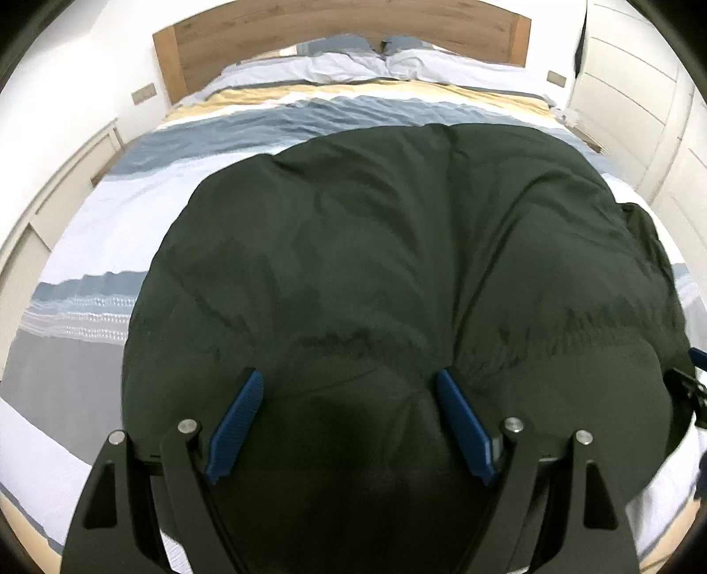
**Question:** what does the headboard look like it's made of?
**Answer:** wood

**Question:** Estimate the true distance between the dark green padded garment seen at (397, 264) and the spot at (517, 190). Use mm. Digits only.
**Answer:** 105

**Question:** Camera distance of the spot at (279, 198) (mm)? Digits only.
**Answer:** 174

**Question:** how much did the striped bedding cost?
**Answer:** can't tell from the photo

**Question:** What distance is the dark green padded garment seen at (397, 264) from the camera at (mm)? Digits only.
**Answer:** 142

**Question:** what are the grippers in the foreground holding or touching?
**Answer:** a dark green padded item, maybe a jacket

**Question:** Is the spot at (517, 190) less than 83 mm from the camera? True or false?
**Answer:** False.

